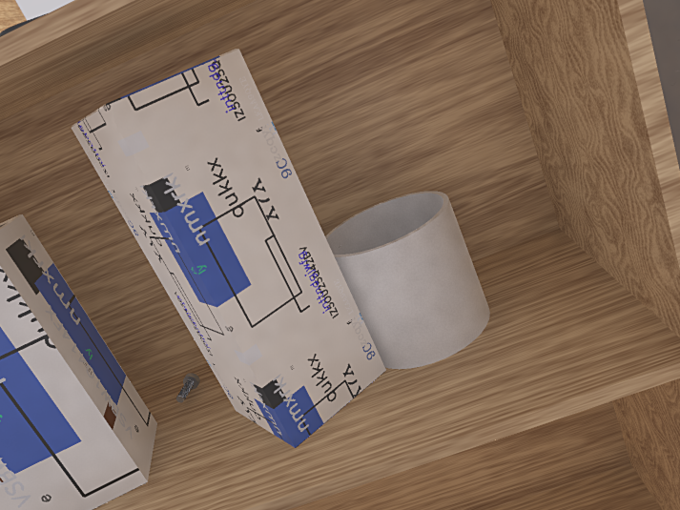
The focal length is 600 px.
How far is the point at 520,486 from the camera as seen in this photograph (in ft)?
1.68

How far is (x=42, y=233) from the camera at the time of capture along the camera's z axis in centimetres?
43.2

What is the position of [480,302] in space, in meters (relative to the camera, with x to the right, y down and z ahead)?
(0.082, 0.028, 0.350)

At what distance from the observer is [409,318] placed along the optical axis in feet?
1.08

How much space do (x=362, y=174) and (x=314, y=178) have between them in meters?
0.03

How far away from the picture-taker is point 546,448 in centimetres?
49.7

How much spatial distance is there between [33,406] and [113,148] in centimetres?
15.1

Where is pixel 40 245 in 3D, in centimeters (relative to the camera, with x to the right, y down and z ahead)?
(-18.0, -0.6, 36.2)

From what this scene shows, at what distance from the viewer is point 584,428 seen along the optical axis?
1.608ft

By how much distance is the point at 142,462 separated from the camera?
1.162ft

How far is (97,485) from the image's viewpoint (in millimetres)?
342

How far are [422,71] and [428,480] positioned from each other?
0.34m

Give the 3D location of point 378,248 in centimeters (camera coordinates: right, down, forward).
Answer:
(2.0, -0.4, 31.6)

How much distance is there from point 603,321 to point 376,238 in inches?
5.86

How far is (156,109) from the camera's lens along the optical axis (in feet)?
0.88

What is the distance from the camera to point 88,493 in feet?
1.12
